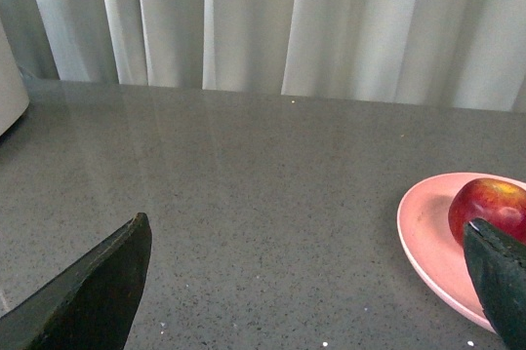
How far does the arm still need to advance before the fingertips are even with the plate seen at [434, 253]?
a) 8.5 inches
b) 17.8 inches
a) 8.5 inches
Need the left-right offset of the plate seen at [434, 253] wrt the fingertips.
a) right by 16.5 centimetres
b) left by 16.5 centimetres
a) right by 16.5 centimetres
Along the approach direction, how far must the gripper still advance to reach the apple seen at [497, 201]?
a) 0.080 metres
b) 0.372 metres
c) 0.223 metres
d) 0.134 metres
c) 0.223 metres
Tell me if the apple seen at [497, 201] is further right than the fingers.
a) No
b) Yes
b) Yes
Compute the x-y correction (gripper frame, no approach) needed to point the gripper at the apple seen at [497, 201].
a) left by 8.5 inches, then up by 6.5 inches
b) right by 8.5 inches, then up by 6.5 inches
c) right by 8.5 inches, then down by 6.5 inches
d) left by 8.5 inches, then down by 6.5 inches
c) right by 8.5 inches, then down by 6.5 inches
